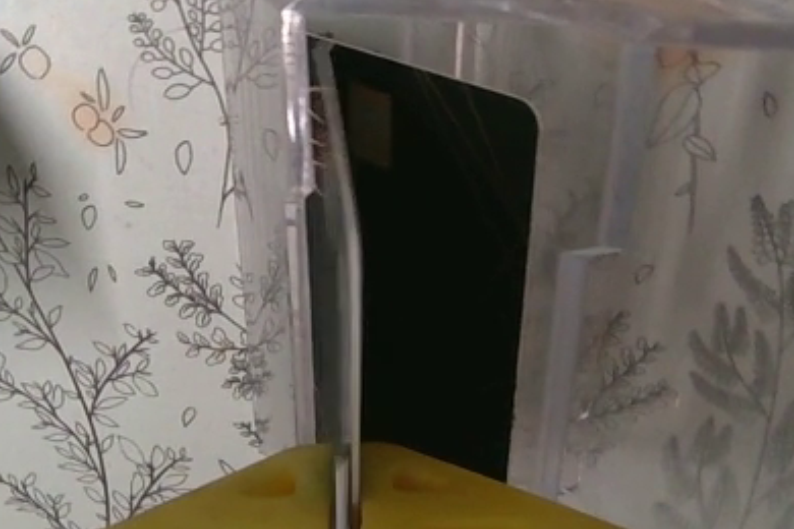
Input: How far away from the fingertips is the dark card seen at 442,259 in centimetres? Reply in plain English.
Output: The gap is 2.9 cm.
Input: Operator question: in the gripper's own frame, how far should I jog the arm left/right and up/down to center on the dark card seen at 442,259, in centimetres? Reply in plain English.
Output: It's 1.2 cm to the right and 2.1 cm up.
